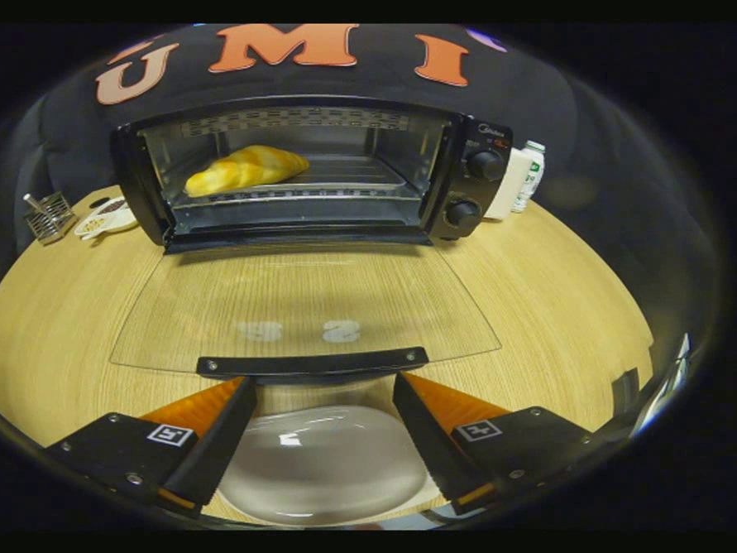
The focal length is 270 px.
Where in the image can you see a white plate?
(325, 464)

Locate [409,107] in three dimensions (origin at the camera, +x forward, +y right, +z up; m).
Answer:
(0.193, 0.045, 0.170)

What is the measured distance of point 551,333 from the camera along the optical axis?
10.45 inches

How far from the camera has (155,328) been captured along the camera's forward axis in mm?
202

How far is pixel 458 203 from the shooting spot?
25.9 cm

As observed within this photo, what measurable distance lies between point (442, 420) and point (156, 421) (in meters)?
0.118

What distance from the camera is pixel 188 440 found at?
6.0 cm

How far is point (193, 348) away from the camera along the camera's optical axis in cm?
19.7

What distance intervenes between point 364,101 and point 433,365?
26.8 centimetres

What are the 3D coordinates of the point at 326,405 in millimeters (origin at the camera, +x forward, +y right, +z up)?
(183, -29, -112)

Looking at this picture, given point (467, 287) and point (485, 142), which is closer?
point (485, 142)

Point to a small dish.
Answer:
(105, 219)

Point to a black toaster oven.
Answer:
[316,174]

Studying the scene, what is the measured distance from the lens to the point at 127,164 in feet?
0.511

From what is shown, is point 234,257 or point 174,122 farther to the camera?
point 234,257

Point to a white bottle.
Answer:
(533, 175)

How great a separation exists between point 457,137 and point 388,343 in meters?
0.225

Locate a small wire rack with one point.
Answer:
(46, 223)

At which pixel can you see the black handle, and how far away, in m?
[312, 365], 0.168 m

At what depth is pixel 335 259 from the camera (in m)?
0.304

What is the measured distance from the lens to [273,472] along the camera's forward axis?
0.123m

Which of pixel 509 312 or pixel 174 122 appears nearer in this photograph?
pixel 174 122

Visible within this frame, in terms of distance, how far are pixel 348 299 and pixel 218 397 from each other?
6.81 inches
